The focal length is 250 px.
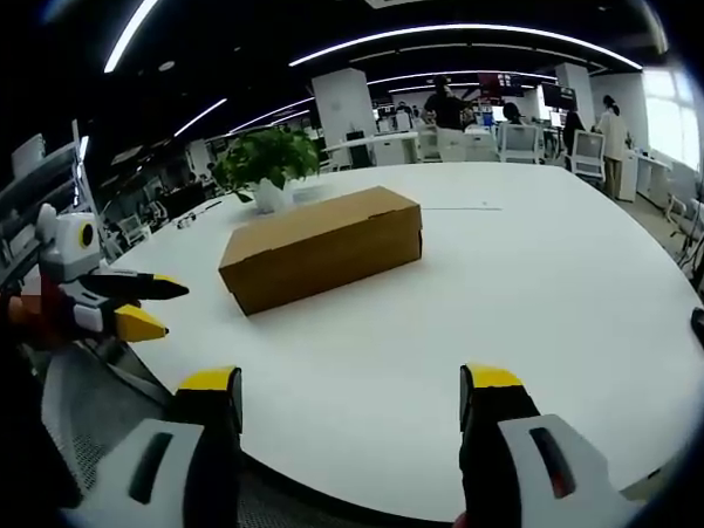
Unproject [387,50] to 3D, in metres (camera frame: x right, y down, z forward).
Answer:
(0.724, -4.279, 3.541)

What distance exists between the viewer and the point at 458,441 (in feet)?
0.485

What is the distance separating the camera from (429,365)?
0.222m

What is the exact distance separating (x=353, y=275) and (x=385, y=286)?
2.03 inches

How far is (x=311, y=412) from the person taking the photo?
0.201m

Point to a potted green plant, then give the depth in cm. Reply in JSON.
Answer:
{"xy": [267, 164], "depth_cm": 68.5}

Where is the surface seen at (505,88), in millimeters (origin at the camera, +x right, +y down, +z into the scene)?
(1842, -2087, 1948)

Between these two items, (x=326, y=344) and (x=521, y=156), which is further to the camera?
(x=521, y=156)

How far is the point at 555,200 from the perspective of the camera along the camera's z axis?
0.477 meters

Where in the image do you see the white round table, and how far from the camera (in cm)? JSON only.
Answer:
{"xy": [535, 289], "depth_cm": 26.3}

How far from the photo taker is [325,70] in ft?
14.306

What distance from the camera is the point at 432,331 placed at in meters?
0.257

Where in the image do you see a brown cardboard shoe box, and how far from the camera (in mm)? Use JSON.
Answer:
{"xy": [322, 246], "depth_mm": 326}

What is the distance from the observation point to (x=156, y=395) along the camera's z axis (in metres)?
0.216

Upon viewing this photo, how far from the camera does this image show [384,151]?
9.979ft

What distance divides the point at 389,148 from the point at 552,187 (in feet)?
9.052

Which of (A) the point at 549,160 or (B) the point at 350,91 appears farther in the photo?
(B) the point at 350,91

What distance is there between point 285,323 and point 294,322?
0.014m

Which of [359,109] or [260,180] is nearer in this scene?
[260,180]

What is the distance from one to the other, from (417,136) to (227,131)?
4805mm
